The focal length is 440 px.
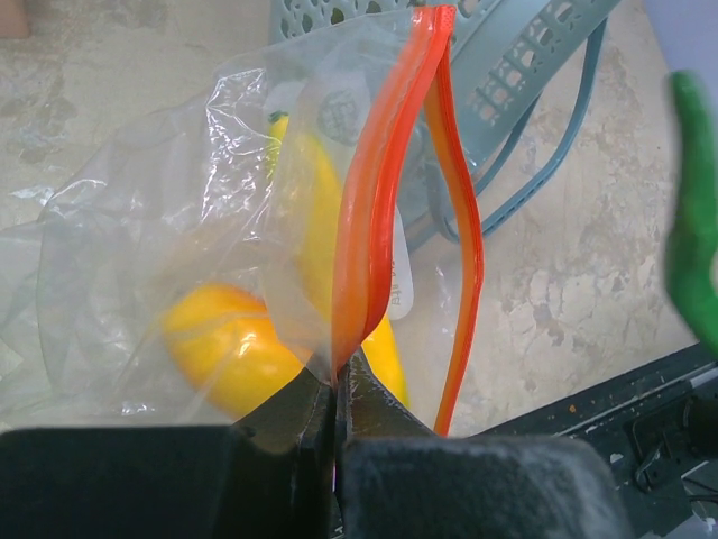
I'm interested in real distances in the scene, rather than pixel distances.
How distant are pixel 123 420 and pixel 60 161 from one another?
0.632 feet

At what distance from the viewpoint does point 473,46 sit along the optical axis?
194mm

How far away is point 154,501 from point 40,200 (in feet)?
1.168

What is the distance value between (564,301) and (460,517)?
1.607 ft

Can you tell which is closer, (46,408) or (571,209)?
(46,408)

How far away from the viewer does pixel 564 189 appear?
0.514 meters

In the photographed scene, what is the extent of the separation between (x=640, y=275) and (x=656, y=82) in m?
0.327

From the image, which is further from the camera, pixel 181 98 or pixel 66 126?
pixel 181 98

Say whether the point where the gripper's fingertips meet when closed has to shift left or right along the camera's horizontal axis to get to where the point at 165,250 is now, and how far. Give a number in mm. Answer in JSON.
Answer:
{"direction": "left", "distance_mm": 140}

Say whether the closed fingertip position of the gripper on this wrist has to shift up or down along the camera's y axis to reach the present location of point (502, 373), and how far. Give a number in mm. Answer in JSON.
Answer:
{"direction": "down", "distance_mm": 71}

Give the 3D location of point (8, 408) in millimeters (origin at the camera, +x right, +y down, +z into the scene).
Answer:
(-225, 85, 272)

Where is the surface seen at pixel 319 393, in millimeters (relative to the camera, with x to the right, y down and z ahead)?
(-10, 26, 94)

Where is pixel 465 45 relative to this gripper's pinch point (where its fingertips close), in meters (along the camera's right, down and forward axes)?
(0.053, -0.127, 0.047)

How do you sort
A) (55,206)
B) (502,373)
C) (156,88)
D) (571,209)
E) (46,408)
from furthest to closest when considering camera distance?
(571,209)
(502,373)
(156,88)
(55,206)
(46,408)

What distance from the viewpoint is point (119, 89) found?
0.344 metres

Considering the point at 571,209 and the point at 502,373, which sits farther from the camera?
the point at 571,209

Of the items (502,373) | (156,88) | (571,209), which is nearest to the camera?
(156,88)

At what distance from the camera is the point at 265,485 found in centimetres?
4.4

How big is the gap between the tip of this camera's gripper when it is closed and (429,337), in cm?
26.0

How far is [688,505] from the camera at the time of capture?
45.7 cm

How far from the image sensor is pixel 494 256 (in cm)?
44.8

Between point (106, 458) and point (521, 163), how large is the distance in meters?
0.523

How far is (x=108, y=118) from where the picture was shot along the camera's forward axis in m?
0.335

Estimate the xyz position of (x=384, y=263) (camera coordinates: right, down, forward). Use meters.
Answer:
(0.004, -0.002, 0.097)

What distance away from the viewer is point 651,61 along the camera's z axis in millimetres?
655

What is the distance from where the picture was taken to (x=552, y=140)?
1.724 ft

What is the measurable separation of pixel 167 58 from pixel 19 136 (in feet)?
0.422
